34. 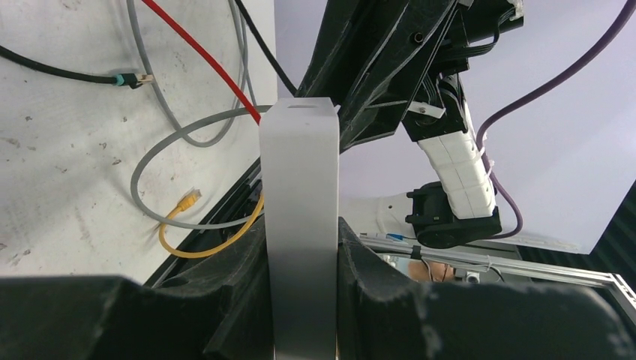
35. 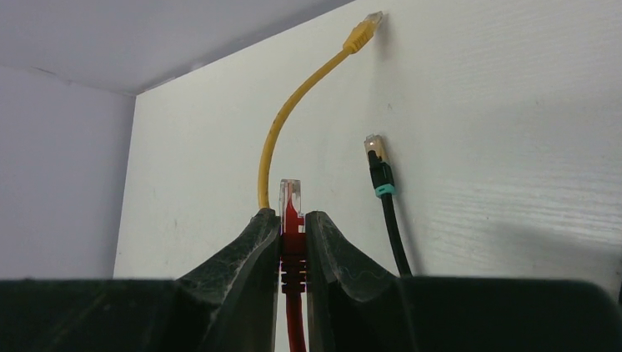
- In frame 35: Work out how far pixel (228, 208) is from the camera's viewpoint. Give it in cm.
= 40.3
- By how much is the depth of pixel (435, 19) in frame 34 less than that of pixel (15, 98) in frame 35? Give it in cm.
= 47.1
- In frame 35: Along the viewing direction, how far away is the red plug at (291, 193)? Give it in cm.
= 14.4
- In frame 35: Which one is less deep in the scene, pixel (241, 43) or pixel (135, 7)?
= pixel (135, 7)
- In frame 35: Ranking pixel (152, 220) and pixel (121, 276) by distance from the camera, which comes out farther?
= pixel (121, 276)
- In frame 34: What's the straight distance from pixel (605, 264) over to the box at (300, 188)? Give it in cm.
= 288.1
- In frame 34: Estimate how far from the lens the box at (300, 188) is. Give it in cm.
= 9.4
